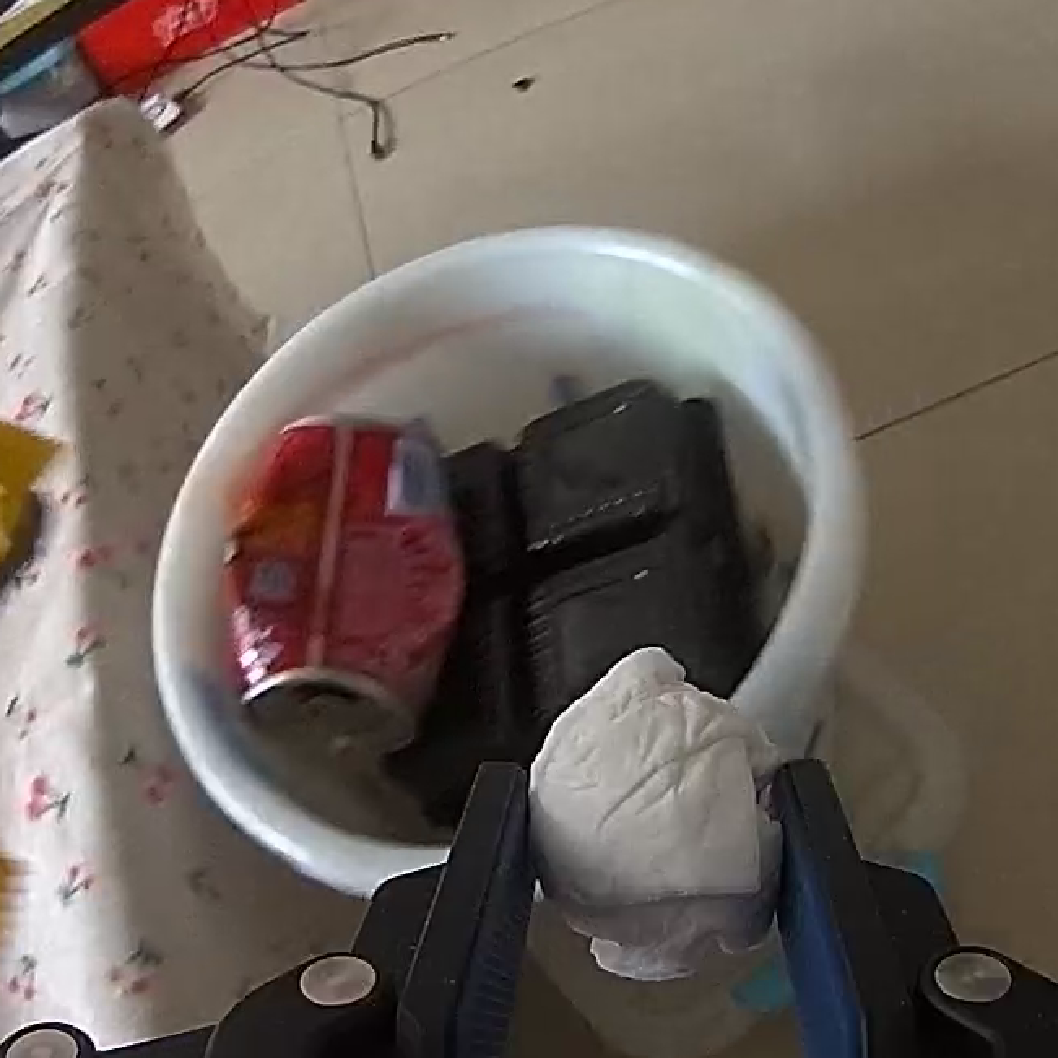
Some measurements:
Prompt: Compared with the left side of the image, does the right side show more or less of the bin at (821,403)?
Response: More.

Prompt: Which side of the image has the bin at (821,403) in it, right or left?
Response: Right.

